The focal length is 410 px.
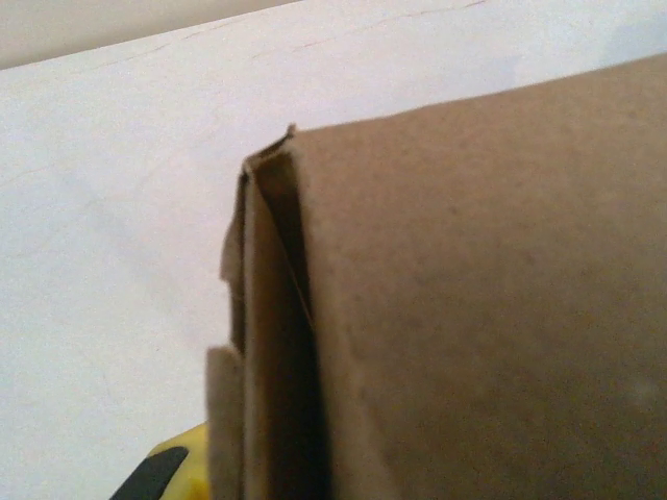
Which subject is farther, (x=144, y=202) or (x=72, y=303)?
(x=144, y=202)

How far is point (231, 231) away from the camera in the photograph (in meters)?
0.229

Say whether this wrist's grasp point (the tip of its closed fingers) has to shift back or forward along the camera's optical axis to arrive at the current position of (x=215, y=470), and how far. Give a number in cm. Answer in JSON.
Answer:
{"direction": "back", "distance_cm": 3.5}

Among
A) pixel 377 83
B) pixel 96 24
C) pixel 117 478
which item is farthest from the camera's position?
pixel 96 24

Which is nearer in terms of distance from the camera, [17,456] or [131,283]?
[17,456]

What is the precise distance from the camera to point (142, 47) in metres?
0.348

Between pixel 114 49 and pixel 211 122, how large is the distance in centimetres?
14.8

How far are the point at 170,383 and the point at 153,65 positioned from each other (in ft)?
0.873

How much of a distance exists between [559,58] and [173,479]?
1.103 ft

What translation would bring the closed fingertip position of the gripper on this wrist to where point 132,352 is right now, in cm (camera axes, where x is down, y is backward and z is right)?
(1.6, -10.7, -10.1)

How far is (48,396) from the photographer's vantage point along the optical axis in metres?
0.194

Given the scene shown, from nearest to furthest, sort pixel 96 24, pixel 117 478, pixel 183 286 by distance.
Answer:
pixel 117 478 → pixel 183 286 → pixel 96 24

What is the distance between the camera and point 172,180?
26.1 centimetres

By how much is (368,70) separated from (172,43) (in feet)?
0.575

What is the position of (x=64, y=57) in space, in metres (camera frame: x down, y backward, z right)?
(-0.167, -0.352, -0.235)

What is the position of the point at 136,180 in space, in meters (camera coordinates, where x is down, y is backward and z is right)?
(-0.045, -0.264, -0.128)

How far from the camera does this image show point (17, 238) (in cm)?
24.9

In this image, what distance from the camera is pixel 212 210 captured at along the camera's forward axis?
0.244 metres

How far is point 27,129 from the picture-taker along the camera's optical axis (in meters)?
0.305

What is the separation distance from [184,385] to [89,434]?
0.151 feet

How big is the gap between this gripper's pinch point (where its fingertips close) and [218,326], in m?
0.125

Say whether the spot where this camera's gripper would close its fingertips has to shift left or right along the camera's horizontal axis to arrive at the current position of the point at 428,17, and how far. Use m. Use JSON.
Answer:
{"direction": "right", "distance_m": 0.075}

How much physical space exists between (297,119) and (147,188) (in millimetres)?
108

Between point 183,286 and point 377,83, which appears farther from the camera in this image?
point 377,83

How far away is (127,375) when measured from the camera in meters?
0.195

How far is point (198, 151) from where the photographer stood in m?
0.272

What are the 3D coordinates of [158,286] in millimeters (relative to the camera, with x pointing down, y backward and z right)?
(20, -220, -94)
